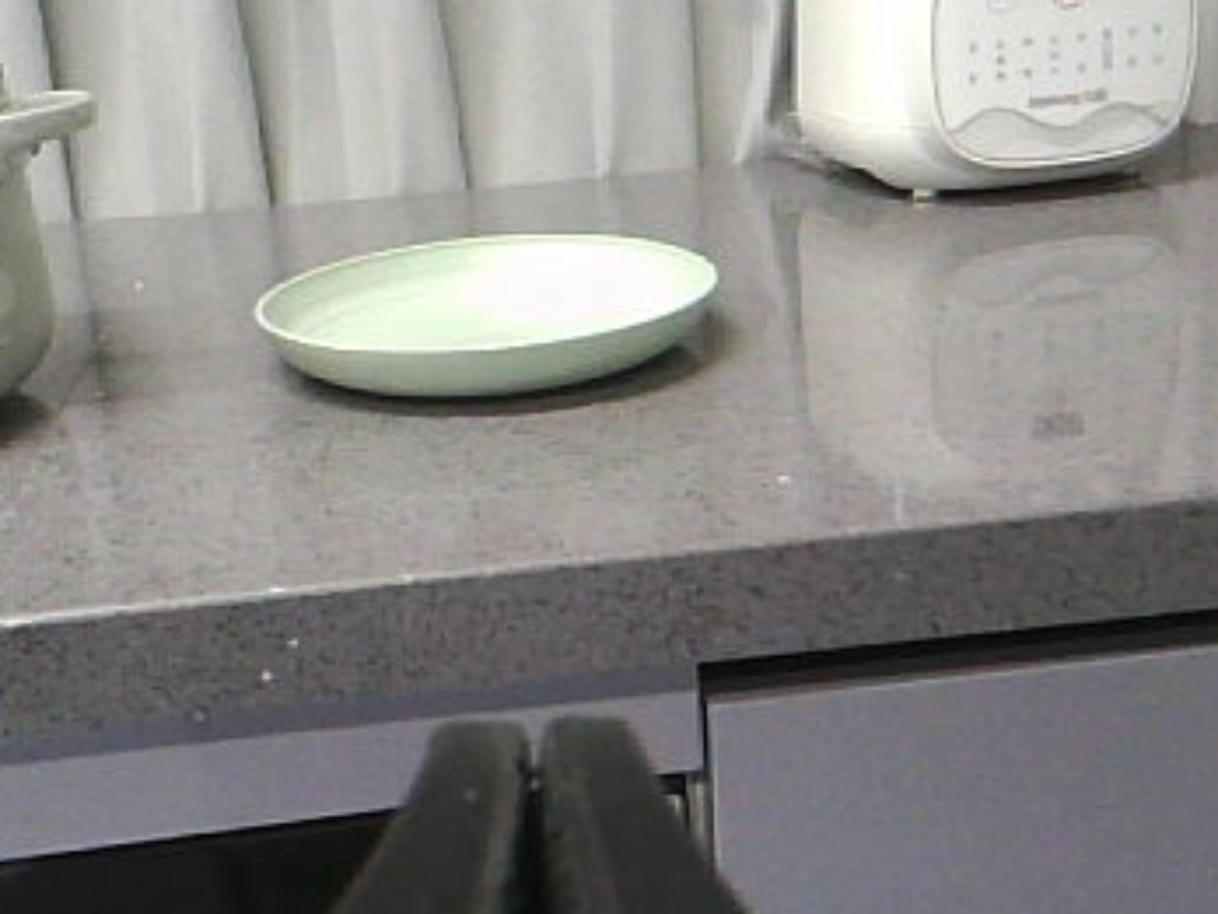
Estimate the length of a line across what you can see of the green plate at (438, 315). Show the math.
Actual span ≈ 19.3 cm
Edge pixels: (257, 315), (698, 315)
Span in the image = 698 − 257 = 441 px
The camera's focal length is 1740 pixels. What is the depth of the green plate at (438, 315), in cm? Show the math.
Depth = focal length × actual span / span in the image = 1740 × 19.3 / 441 = 76.1 cm
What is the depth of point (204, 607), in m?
0.525
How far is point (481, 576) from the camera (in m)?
0.532
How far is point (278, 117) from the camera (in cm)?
113.6
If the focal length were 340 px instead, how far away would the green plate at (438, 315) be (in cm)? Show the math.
Depth = focal length × actual span / span in the image = 340 × 19.3 / 441 = 14.9 cm
